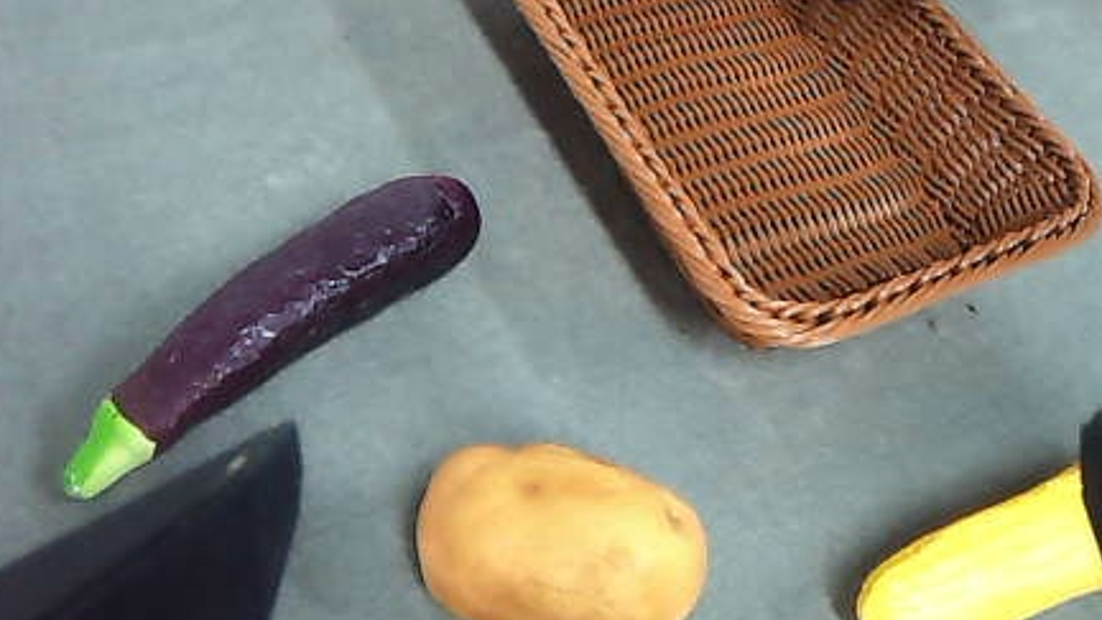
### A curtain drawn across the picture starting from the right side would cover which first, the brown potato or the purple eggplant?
the brown potato

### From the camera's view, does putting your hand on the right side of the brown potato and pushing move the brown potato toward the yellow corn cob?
no

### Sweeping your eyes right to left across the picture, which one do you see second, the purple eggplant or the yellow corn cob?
the purple eggplant

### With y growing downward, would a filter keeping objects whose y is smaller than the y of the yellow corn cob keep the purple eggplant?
yes

